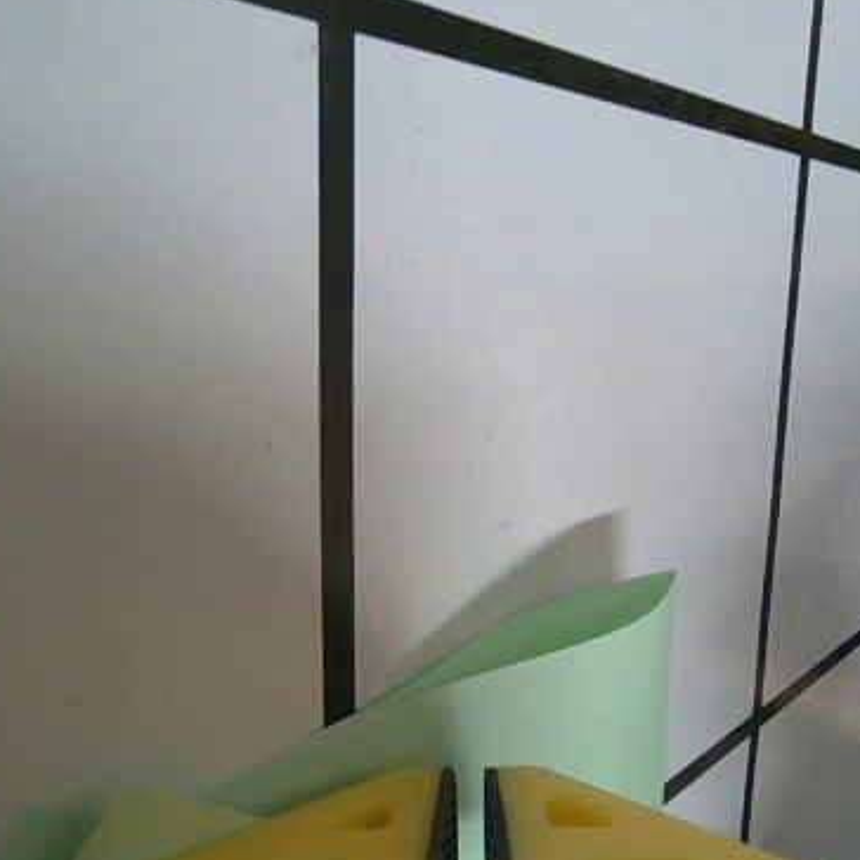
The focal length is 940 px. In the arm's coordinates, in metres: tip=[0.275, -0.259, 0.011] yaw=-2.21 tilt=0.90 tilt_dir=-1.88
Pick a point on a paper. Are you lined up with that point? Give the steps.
Paper: at (580, 686)
Spot straight below the gripper: (445, 795)
Gap right in the image ≈ 0.020 m
Gap up in the image ≈ 0.006 m
Image right, in the arm's axes = (cos(yaw), sin(yaw)) = (cos(-2.21), sin(-2.21)) = (-0.597, -0.803)
Image up, in the arm's axes = (-sin(yaw), cos(yaw)) = (0.803, -0.597)
Move = gap right × image right + gap up × image up = 0.020 × (-0.597, -0.803) + 0.006 × (0.803, -0.597) = (-0.007, -0.020) m
Goal = tip + move = (0.275, -0.259) + (-0.007, -0.020) = (0.268, -0.279) m
Length of the move = √((-0.007)² + (-0.020)²) = 0.021 m
Lined up (within 0.02 m)? 0.021 ≥ 0.02, so no
